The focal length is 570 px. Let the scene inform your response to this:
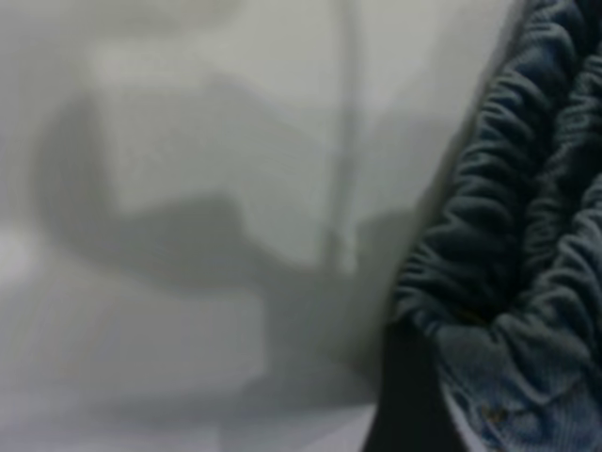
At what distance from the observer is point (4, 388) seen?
0.301ft

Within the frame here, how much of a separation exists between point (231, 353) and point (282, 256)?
0.069 ft

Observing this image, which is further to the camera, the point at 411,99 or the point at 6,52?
the point at 411,99

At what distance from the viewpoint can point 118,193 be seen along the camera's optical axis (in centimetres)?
9.7

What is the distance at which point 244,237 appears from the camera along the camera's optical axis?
4.30 inches

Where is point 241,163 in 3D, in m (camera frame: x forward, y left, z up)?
(0.107, 0.012, 0.013)

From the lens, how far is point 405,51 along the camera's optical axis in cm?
12.4

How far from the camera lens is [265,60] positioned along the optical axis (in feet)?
0.35

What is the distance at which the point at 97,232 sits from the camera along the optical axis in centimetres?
9.6

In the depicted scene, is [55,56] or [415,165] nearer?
[55,56]

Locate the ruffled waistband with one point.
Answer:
(508, 235)

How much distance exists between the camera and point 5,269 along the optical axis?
9.0 cm

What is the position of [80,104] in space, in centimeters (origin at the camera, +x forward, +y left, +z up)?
(9.3, 3.6, 2.0)

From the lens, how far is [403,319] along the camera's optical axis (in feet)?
0.41

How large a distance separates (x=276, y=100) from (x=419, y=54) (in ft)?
0.12

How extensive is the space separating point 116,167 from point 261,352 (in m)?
0.04

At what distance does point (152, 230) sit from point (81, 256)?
0.040ft

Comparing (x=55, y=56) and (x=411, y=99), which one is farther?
(x=411, y=99)
